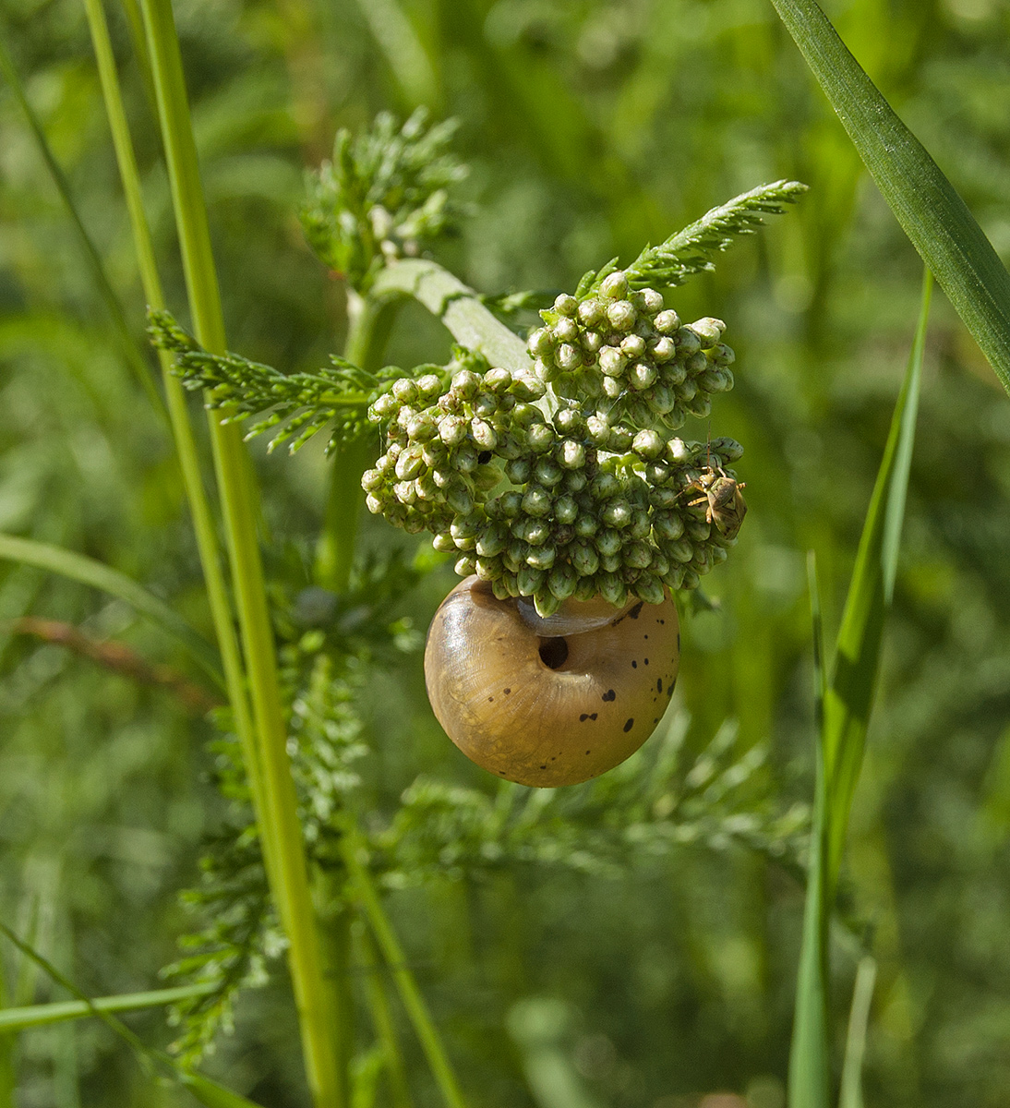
Between the green stem located at column 354, row 452 and the flower bud cluster located at column 545, row 487, which is further from where the shot was taken? Answer: the green stem
Taking depth into account, what's the distance between the green stem located at column 354, row 452 and the flower bud cluster located at column 545, row 487 (inches)? Answer: 1.3 inches
More than 7 inches between the camera and the brown insect? Answer: no
